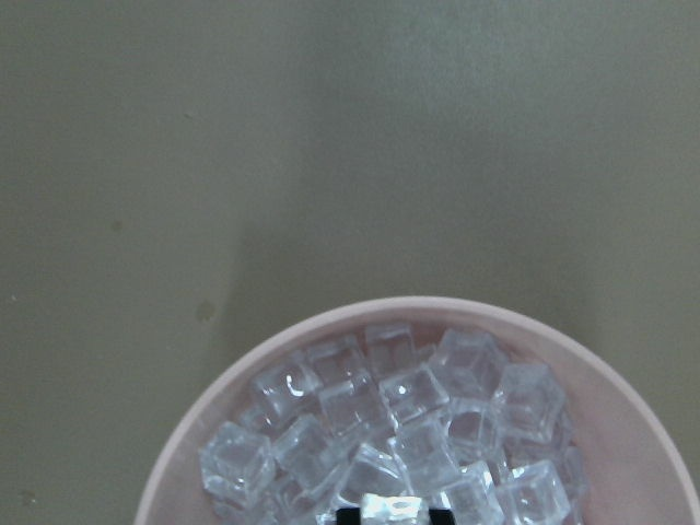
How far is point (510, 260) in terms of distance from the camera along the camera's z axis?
0.28 m

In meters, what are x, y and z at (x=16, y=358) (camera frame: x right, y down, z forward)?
(-0.180, 0.052, 0.272)

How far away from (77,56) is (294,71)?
0.388ft

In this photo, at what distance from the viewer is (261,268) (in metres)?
0.27

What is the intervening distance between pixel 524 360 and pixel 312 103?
0.17 m

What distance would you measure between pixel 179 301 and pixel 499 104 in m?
0.20

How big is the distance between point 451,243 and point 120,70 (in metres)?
0.20

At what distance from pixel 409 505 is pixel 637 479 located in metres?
0.10

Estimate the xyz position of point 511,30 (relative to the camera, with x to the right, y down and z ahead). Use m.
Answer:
(0.087, -0.126, 0.276)

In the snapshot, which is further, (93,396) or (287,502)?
(93,396)

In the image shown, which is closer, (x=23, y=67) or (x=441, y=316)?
(x=441, y=316)

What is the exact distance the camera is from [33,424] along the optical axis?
0.891ft

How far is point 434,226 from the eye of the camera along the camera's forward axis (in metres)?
0.28

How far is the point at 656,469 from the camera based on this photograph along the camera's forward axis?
0.603ft

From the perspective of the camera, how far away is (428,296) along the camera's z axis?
27.5 centimetres

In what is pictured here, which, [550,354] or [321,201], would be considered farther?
[321,201]

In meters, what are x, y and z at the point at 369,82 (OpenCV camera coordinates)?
(0.010, -0.097, 0.275)

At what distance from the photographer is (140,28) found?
0.898ft

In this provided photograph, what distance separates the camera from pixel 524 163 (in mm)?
275

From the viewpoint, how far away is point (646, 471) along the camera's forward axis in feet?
0.62

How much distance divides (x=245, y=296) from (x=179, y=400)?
0.07m
